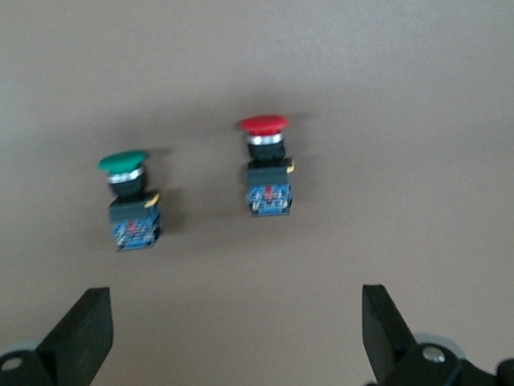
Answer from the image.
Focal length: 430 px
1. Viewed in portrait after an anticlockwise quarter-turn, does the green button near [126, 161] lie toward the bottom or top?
bottom
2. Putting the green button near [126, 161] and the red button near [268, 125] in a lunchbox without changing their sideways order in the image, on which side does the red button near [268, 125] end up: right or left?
right
